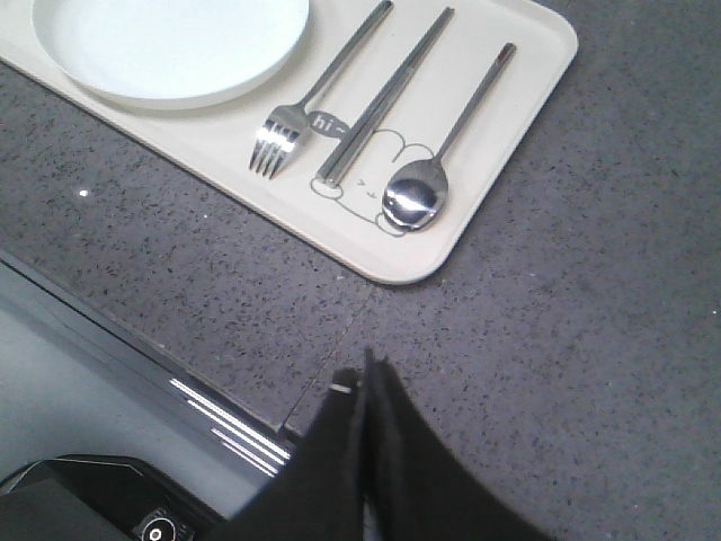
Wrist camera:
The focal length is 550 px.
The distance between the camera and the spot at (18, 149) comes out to 13 in.
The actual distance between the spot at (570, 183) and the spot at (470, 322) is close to 5 in.
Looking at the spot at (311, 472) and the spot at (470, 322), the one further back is the spot at (470, 322).
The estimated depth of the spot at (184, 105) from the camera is 14 in.
